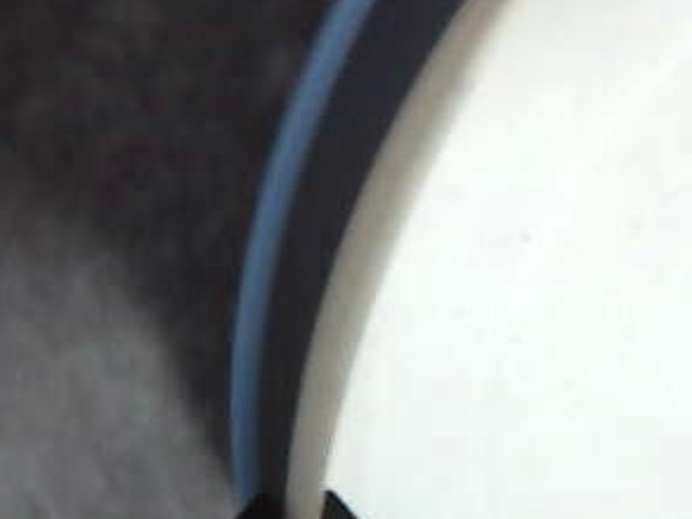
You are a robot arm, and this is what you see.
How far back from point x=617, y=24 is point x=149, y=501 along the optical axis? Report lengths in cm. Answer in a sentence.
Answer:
Point x=149, y=501 sits deeper in the scene than point x=617, y=24, by 2.1 centimeters.
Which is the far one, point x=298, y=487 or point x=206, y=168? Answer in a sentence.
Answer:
Given point x=298, y=487 and point x=206, y=168, the farther one from the lens is point x=206, y=168.
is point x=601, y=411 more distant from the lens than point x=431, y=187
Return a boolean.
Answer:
True
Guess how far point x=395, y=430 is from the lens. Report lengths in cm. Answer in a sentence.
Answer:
From the lens, point x=395, y=430 is about 14.4 centimeters away.
